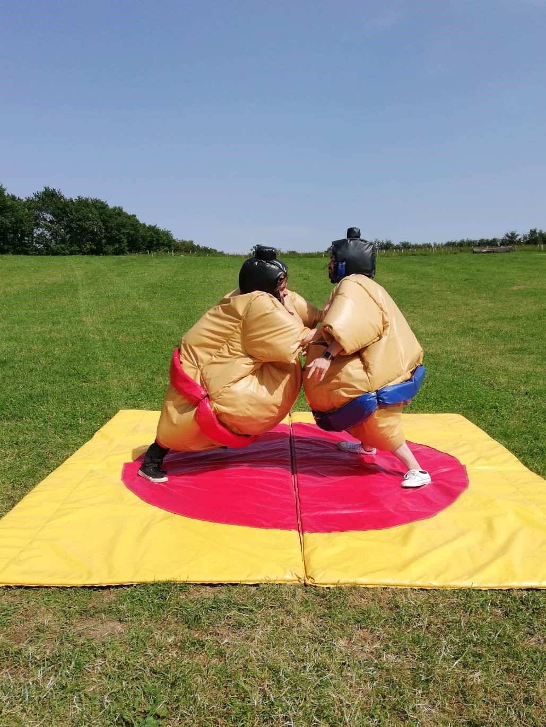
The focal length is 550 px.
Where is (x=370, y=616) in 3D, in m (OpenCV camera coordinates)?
(0.43, 1.13, 2.44)

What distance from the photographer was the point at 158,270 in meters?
21.7

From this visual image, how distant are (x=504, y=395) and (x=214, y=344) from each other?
173 inches

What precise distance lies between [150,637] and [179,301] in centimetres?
1330

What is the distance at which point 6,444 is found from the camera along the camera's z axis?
4746 mm

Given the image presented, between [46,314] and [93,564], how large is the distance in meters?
11.0

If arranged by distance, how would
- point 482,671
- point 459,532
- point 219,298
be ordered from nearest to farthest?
point 482,671 < point 459,532 < point 219,298

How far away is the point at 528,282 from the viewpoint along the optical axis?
18719 millimetres

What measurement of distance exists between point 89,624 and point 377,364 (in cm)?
208

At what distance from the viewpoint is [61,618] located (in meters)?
2.44

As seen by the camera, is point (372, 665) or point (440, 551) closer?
point (372, 665)

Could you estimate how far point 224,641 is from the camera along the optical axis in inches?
90.4

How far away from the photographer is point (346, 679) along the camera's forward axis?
2096mm

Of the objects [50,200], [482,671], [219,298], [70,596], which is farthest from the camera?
[50,200]

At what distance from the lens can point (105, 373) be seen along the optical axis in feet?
24.6

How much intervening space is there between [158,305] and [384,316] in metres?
11.8

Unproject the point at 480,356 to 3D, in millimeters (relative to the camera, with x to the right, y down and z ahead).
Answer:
(3361, -112, 8883)

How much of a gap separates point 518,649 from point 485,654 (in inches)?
6.2

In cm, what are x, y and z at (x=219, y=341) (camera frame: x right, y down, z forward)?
(-34, -14, 349)

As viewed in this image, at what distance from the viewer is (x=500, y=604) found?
2.54m

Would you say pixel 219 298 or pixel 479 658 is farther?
pixel 219 298

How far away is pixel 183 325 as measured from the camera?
11.8 metres

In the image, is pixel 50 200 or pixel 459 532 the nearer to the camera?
pixel 459 532
